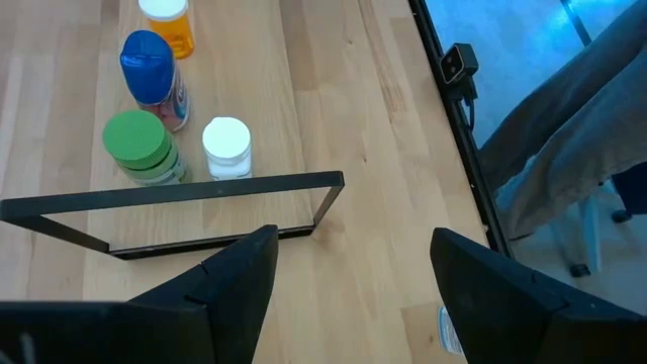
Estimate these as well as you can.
### If the blue-capped bottle at (149, 66) gets towed away from the middle of the image, which side goes first, left or right?
1: left 2: right
1

### If I push the ribbed cap at (137, 141) from its left side, will it move away from the centre or toward the centre of the photo?
1: toward the centre 2: away from the centre
1

